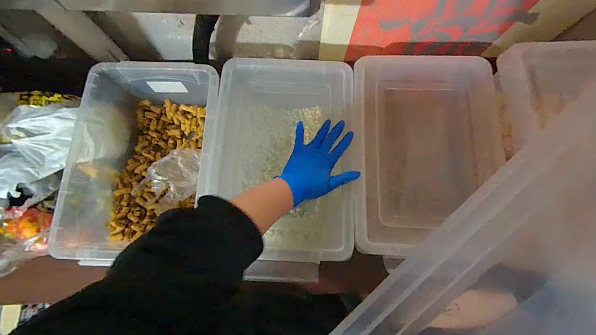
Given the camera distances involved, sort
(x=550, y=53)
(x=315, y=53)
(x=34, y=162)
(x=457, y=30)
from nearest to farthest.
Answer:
(x=550, y=53)
(x=34, y=162)
(x=457, y=30)
(x=315, y=53)

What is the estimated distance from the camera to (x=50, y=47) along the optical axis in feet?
2.921

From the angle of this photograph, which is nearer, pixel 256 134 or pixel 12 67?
pixel 256 134

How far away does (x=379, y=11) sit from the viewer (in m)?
0.606

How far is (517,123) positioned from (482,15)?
0.316 meters

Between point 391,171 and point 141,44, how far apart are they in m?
0.815

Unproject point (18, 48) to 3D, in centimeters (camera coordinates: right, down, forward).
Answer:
(-87.4, -37.4, 81.3)

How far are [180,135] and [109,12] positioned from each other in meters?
0.389

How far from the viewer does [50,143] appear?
0.554 meters

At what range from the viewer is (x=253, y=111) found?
2.149 feet

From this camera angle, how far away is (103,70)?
0.550m

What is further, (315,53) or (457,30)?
(315,53)

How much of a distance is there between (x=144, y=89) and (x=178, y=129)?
4.71 inches

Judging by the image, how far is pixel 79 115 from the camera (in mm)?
529

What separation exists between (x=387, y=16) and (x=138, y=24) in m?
0.674

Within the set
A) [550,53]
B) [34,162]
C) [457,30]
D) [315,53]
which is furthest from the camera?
[315,53]

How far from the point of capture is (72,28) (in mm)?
661

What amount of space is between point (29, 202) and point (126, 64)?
356 mm

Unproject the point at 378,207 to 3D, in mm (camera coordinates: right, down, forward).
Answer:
(147, 74, 475)

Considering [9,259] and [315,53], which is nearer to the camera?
[9,259]

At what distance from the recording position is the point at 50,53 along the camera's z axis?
90.3cm

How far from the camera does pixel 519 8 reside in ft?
1.887

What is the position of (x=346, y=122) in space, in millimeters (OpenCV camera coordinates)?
(96, -91, 519)
